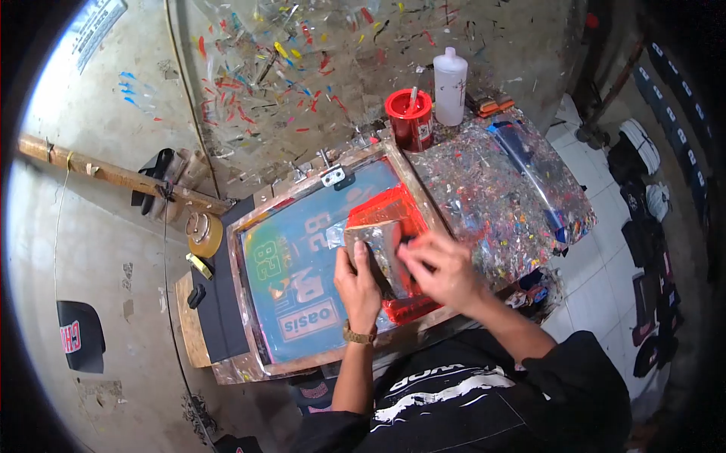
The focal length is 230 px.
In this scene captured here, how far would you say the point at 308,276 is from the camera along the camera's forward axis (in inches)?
21.95

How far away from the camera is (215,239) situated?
66.8 cm

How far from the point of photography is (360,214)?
0.575 m

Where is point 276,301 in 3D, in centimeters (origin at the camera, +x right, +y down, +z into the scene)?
(-23.6, 18.7, 56.0)

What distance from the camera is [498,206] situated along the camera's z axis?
19.44 inches

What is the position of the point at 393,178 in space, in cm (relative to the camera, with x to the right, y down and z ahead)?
(6.8, -13.3, 58.6)

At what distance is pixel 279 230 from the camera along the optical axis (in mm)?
633

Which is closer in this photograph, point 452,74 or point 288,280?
point 452,74

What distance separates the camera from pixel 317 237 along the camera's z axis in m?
0.585

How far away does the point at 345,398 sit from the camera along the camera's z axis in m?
0.339

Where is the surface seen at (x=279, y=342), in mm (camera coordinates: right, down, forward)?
(-228, 293, 528)

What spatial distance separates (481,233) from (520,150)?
0.275 meters

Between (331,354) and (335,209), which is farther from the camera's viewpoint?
(335,209)

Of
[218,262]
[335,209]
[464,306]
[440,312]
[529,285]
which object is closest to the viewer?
[464,306]

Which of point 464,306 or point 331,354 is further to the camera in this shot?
point 331,354

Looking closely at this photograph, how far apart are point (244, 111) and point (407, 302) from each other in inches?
23.52

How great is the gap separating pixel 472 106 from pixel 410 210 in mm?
400

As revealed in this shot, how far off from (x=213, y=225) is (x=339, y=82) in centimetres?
59.0

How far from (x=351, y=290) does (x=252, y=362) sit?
18.31 inches

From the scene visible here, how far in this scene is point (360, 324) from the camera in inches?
13.01

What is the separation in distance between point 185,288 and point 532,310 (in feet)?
4.709

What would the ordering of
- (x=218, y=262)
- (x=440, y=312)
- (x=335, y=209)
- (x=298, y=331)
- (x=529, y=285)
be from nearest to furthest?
(x=440, y=312) → (x=298, y=331) → (x=335, y=209) → (x=218, y=262) → (x=529, y=285)

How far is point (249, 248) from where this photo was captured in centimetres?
64.0
